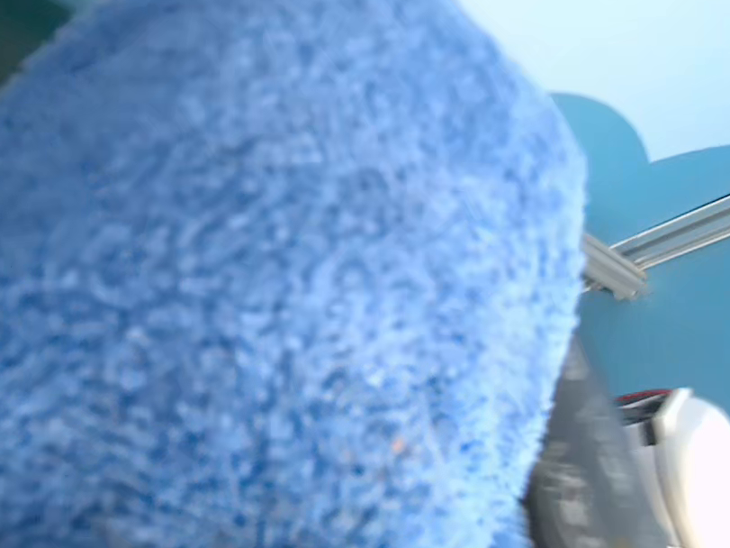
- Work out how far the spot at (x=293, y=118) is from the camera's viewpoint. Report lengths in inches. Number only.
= 2.3
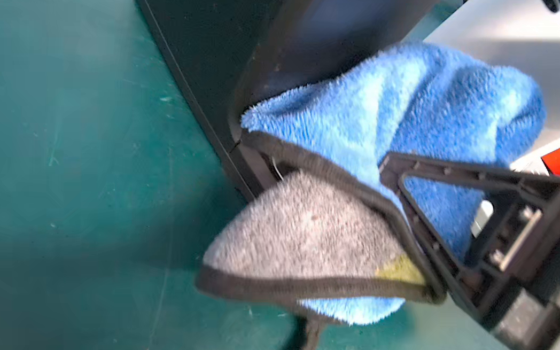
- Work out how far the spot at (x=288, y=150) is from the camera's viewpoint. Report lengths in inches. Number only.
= 5.9
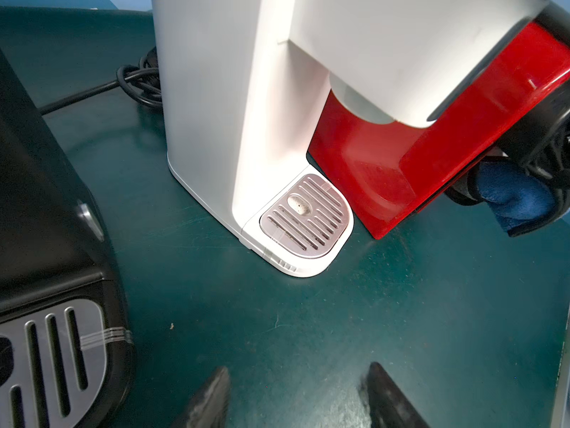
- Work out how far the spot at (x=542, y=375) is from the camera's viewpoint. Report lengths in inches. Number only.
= 9.4
